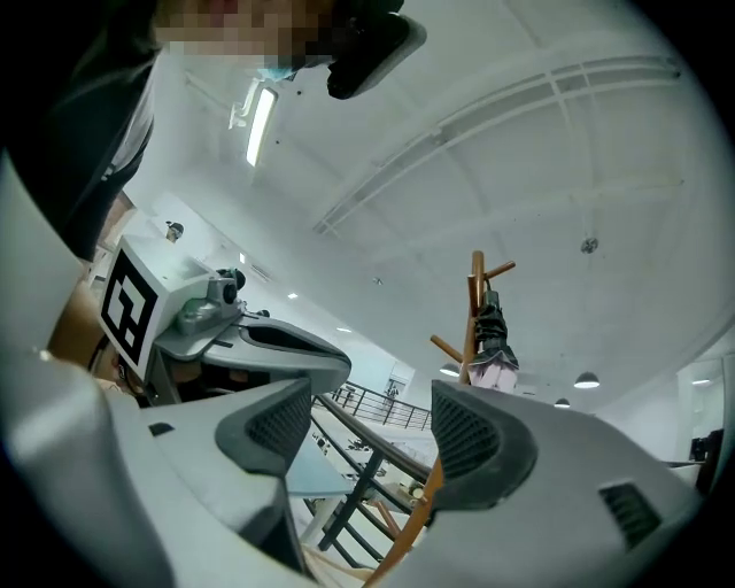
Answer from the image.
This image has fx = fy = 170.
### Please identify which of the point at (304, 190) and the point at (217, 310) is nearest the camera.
The point at (217, 310).

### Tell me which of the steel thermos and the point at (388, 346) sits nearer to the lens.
Not in frame.

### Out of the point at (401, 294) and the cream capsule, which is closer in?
Not visible.

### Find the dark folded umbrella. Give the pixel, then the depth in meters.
(493, 323), 0.30 m

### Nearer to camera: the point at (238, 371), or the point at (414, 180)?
The point at (238, 371).

